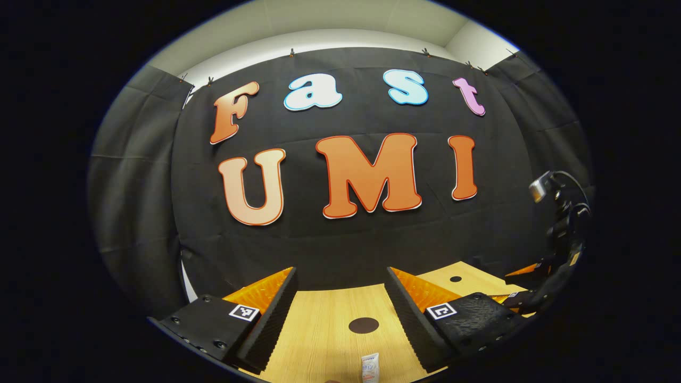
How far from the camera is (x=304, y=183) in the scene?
57.5 centimetres

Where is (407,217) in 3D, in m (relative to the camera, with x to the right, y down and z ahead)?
(0.248, 0.095, 0.581)

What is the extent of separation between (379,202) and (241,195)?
516mm

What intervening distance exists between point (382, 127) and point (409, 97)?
21.4 cm

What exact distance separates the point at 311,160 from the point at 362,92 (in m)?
0.36

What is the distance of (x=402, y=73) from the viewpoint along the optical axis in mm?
524

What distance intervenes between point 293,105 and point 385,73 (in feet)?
1.38

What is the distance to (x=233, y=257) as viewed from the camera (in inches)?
23.51

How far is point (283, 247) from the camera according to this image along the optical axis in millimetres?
591

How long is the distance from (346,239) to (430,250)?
35.7cm

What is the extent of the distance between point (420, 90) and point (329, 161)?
0.53 meters

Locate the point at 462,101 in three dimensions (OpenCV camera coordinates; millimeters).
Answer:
(582, -504, 528)

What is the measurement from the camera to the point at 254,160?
574mm

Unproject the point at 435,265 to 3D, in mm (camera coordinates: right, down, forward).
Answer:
(424, 353, 600)

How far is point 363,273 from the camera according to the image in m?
0.60

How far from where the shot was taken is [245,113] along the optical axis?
0.56 meters

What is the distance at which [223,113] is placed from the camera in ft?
1.85

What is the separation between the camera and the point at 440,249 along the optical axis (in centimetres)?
59.1
